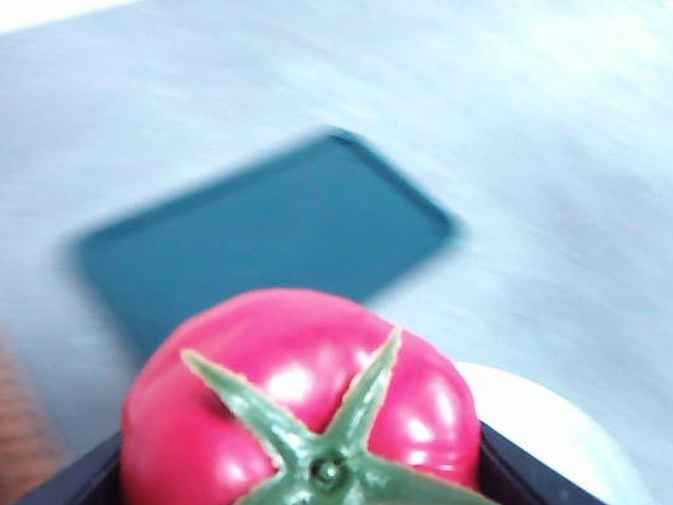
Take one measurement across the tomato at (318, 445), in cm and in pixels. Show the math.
Physical size ≈ 6.2 cm
Endpoints: (123, 445), (478, 445)
Apparent size = 478 − 123 = 355 px
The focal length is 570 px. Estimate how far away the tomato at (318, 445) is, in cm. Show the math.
Depth = focal length × physical size ÷ apparent size = 570 × 6.2 ÷ 355 = 10.0 cm
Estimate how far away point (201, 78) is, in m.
0.536
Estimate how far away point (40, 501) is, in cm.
9.0
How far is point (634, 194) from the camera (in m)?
0.533
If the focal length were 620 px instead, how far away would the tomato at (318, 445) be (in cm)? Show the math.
Depth = focal length × physical size ÷ apparent size = 620 × 6.2 ÷ 355 = 10.8 cm
